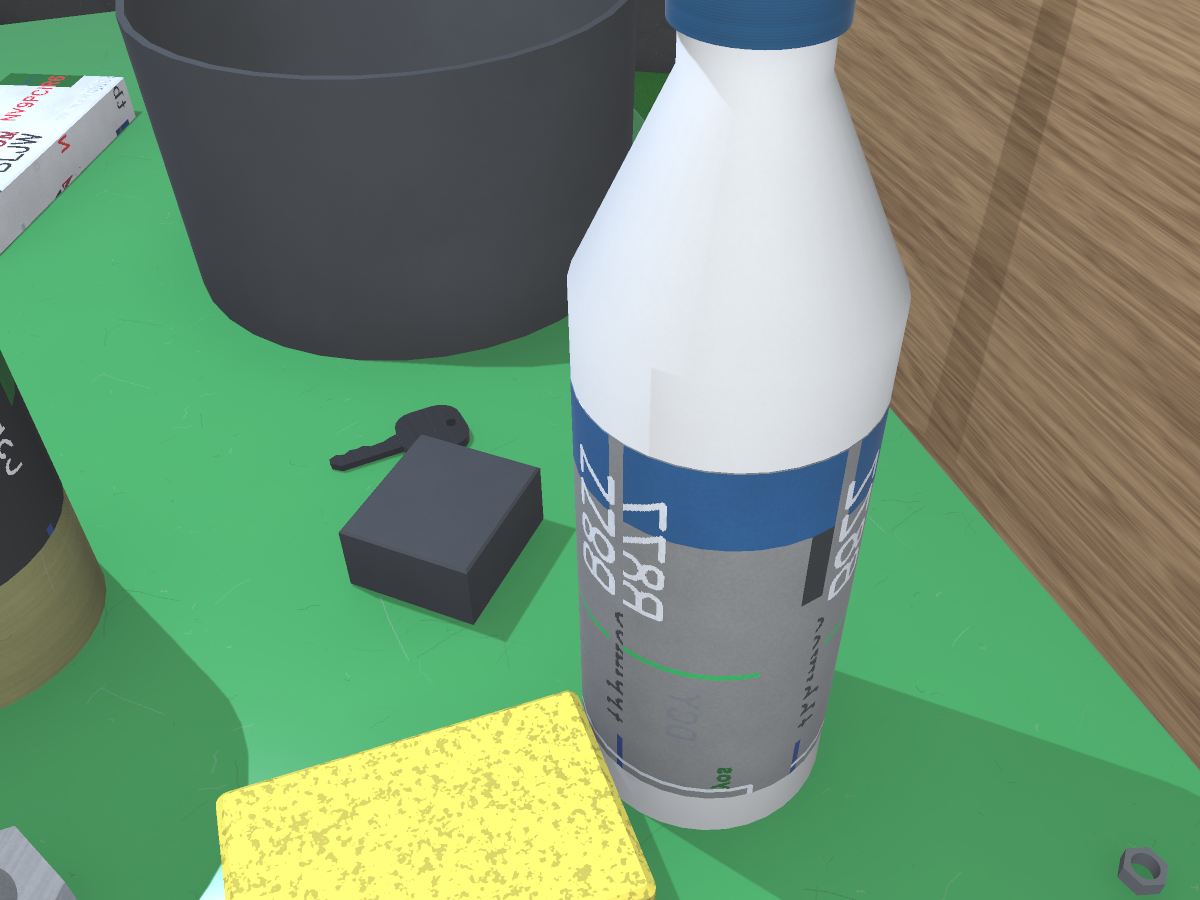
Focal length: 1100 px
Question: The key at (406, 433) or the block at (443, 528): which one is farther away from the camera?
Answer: key

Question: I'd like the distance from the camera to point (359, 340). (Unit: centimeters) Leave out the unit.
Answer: 42.5

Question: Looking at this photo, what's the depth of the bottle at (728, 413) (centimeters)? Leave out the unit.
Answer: 18.9

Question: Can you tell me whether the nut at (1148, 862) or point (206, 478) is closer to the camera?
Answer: nut at (1148, 862)

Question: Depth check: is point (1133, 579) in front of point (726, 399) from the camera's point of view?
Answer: no

